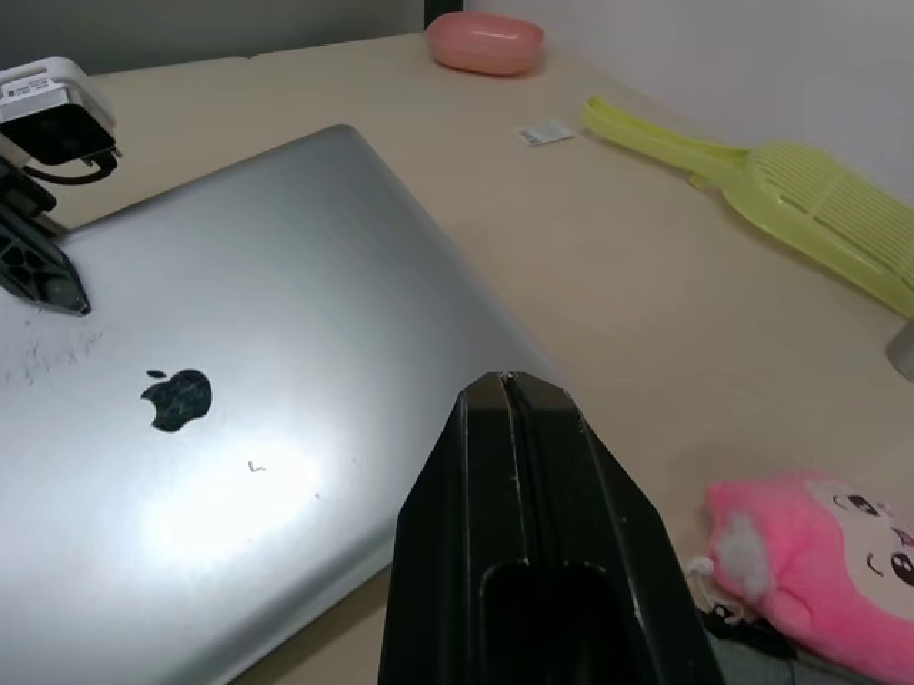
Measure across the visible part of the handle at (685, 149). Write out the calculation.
Actual span ≈ 15.6 cm
Edge pixels: (583, 113), (742, 170)
Span in the image = sqrt((742 - 583)^2 + (170 - 113)^2) = 169 px
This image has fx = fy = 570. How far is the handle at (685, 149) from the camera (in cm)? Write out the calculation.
Distance = focal length * actual span / span in the image = 570 * 15.6 / 169 = 52.6 cm
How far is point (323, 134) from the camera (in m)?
0.323
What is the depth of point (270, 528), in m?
0.202
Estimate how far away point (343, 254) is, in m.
0.271
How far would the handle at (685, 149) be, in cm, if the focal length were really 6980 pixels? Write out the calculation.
Distance = focal length * actual span / span in the image = 6980 * 15.6 / 169 = 644.3 cm
